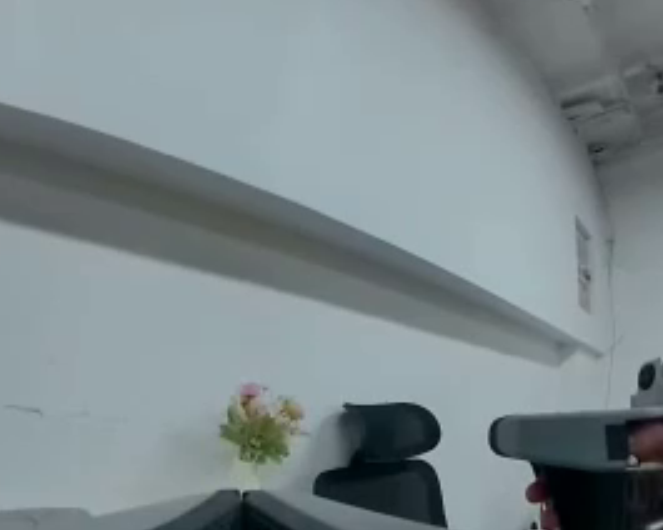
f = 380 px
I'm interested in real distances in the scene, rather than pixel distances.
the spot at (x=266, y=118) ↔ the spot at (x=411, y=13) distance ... 1.057 m
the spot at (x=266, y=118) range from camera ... 0.833 m
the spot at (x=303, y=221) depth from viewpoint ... 0.963 m
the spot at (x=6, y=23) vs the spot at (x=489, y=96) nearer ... The spot at (x=6, y=23)
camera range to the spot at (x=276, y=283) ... 0.995 m
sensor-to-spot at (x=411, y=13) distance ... 1.456 m
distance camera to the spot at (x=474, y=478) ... 1.643 m
